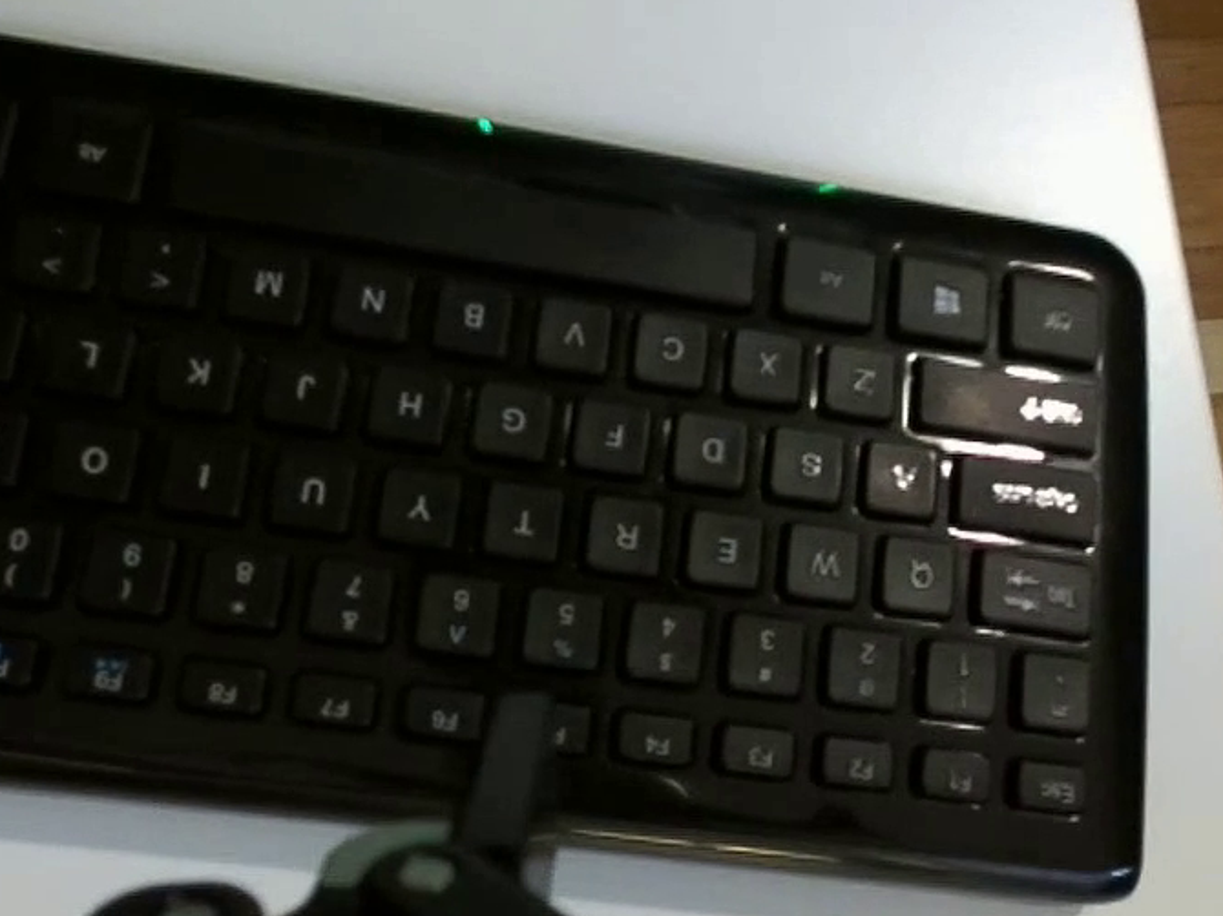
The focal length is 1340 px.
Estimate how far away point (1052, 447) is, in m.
0.267
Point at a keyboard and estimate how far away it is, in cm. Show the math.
Position in the image: (121, 420)
Opposite edges: (262, 809), (343, 99)
Size in pixels = √((343 − 262)² + (809 − 99)²) = 715 px
Actual size ≈ 13.7 cm
Depth = focal length × actual size / size in pixels = 1340 × 13.7 / 715 = 25.7 cm
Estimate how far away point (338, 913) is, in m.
0.116
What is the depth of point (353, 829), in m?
0.249
